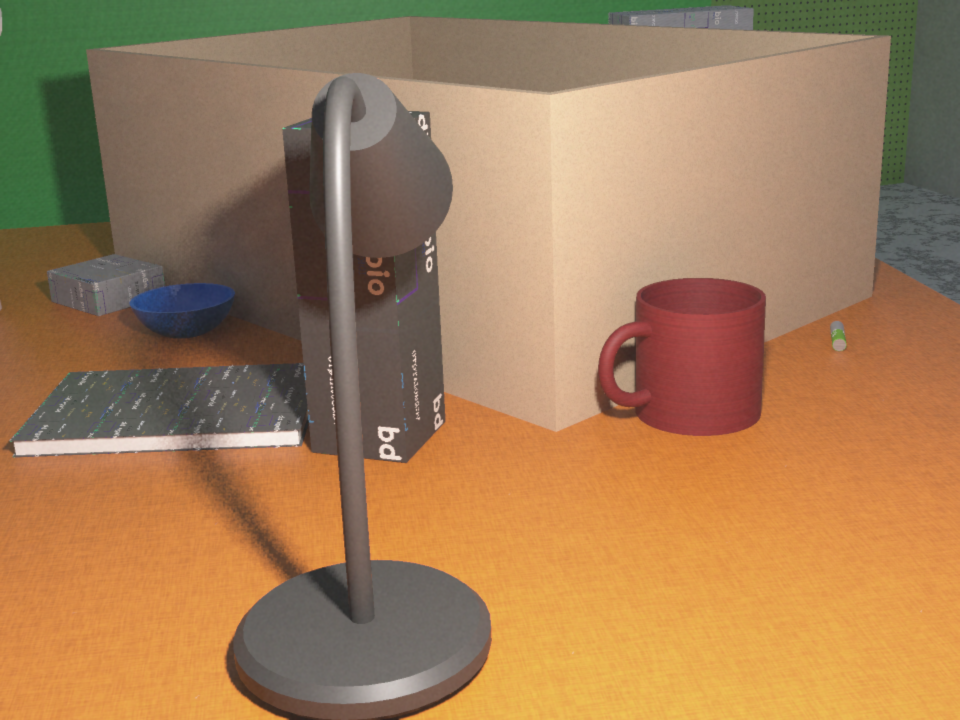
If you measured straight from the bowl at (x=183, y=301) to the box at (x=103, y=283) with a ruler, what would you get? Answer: 81 mm.
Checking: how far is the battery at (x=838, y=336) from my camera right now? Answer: 943 mm.
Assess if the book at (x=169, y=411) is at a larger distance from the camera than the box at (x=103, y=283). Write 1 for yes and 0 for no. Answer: 0
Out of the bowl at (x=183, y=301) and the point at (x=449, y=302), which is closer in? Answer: The point at (x=449, y=302).
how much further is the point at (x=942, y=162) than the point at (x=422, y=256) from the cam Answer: 4400 mm.
